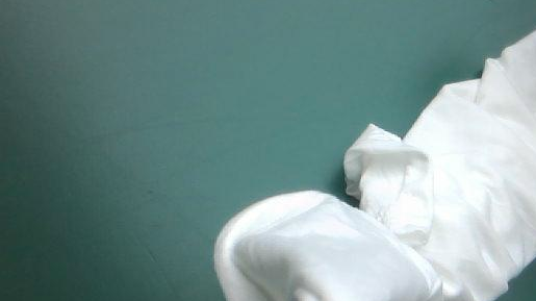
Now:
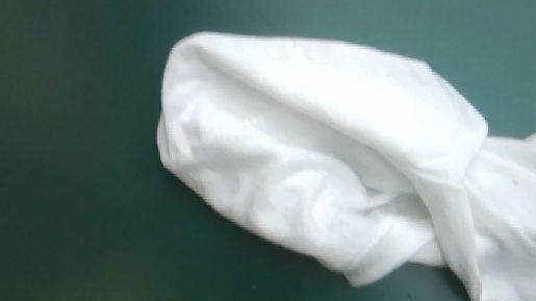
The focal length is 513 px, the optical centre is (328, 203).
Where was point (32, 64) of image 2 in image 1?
out of view
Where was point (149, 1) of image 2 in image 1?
out of view
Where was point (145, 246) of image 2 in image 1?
out of view
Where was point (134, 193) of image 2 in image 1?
out of view
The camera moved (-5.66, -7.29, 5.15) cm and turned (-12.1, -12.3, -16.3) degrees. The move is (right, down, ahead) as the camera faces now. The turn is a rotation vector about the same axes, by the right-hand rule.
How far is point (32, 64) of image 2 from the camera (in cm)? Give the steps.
In image 1: out of view, so can't triangulate
Depth by eye ≈ 29.7 cm
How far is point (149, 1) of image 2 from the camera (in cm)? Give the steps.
In image 1: out of view, so can't triangulate
Depth by eye ≈ 30.1 cm
